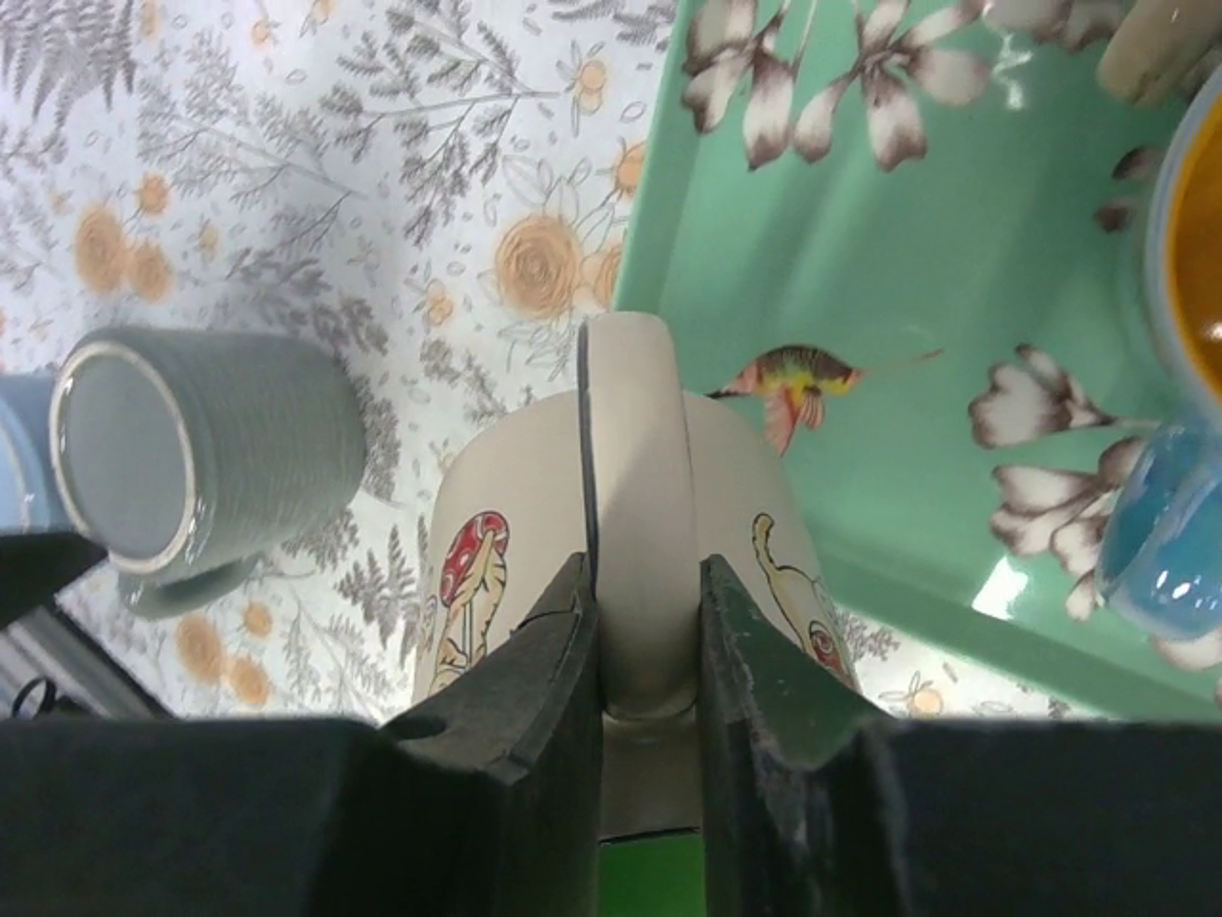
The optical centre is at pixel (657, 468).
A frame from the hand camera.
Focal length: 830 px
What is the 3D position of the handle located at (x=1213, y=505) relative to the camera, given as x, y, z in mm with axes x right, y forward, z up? [98, 144, -7]
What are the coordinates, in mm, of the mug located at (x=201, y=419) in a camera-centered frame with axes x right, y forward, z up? [-166, 299, 18]
